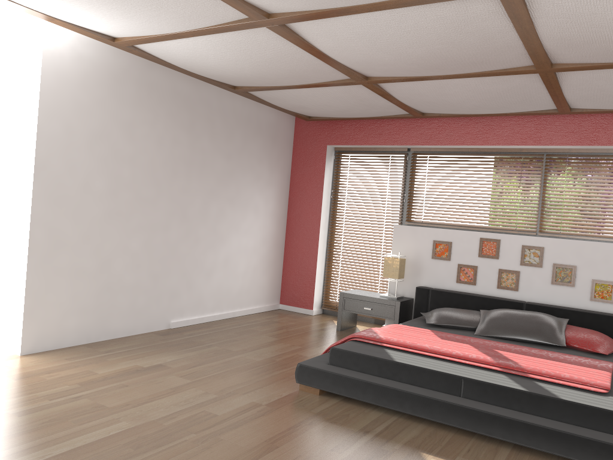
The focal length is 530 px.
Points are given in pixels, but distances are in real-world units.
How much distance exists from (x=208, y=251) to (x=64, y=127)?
1998 mm

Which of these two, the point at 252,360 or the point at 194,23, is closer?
the point at 194,23

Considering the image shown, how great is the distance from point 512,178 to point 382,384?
10.4ft

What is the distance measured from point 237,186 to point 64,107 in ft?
7.16

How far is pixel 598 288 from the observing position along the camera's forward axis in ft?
16.0

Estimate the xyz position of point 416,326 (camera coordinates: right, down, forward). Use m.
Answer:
(0.99, 0.86, 4.76)

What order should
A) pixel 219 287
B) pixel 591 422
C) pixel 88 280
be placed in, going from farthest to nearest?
pixel 219 287 > pixel 88 280 > pixel 591 422

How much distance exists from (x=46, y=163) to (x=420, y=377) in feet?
10.1

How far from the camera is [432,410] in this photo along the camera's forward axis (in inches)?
125

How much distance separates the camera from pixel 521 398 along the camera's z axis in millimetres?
3056

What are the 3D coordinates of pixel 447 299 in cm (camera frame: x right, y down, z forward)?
(144, 71, 541)

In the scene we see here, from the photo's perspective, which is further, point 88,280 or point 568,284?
point 568,284

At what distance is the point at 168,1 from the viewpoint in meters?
2.99

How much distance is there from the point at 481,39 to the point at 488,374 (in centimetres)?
206

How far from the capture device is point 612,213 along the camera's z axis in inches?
200

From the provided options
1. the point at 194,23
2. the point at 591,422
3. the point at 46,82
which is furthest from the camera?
the point at 46,82

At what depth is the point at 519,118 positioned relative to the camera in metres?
5.36

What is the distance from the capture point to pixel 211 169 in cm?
551

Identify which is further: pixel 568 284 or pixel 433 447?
pixel 568 284

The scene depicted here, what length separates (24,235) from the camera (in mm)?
3926

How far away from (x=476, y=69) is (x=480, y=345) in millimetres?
2048

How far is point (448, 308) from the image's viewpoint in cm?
499

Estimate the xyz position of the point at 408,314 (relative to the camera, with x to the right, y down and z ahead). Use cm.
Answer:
(109, 89, 564)
